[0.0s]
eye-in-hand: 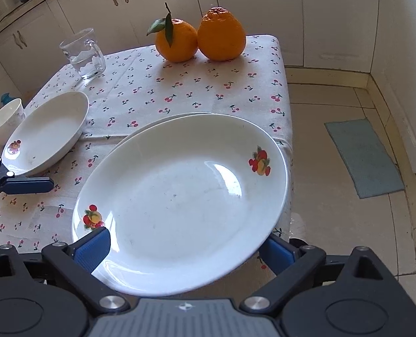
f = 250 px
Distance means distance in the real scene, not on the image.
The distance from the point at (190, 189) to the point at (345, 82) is 1.260 m.
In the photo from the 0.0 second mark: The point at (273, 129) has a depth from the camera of 0.271 m.
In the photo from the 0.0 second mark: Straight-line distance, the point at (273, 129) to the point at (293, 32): 0.970 m.
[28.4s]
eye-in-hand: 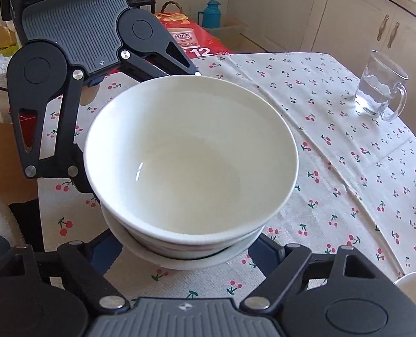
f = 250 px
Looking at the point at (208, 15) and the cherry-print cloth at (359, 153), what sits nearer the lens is the cherry-print cloth at (359, 153).
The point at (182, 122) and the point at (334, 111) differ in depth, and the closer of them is the point at (182, 122).
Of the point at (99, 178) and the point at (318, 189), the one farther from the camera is the point at (318, 189).
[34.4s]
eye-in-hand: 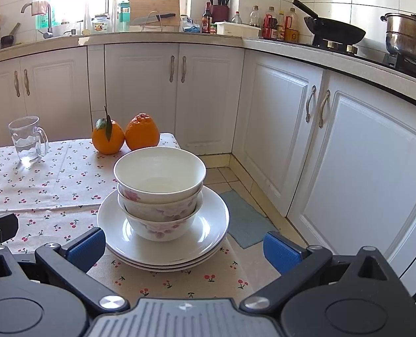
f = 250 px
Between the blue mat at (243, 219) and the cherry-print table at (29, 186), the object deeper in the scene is the blue mat.
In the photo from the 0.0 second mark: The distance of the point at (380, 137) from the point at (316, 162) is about 0.365 m.
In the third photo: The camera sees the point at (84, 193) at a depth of 0.412 m.
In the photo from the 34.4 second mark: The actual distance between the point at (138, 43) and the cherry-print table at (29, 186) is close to 0.942 m.
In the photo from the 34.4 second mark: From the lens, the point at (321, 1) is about 1.159 m away.
